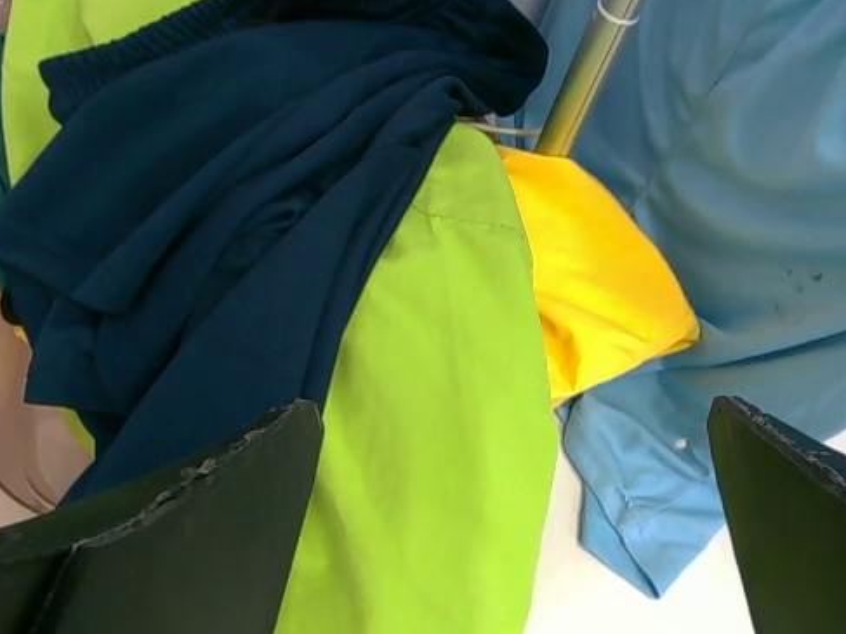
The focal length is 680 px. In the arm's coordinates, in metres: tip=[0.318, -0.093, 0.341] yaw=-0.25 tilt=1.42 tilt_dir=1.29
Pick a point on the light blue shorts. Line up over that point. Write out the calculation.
Light blue shorts: at (829, 120)
Going straight down, the gripper lands at: (425, 581)
Offset right in the picture ≈ 0.176 m
Offset up in the picture ≈ 0.205 m
Picture right, in the arm's axes = (cos(yaw), sin(yaw)) = (cos(-0.25), sin(-0.25)) = (0.969, -0.247)
Picture up, in the arm's axes = (-sin(yaw), cos(yaw)) = (0.247, 0.969)
Move = offset right * picture right + offset up * picture up = 0.176 * (0.969, -0.247) + 0.205 * (0.247, 0.969) = (0.221, 0.155) m
Target = tip + move = (0.318, -0.093) + (0.221, 0.155) = (0.539, 0.062) m
Distance to move = sqrt(0.221^2 + 0.155^2) = 0.270 m
Already lined up (within 0.02 m)? 0.270 >= 0.02, so no
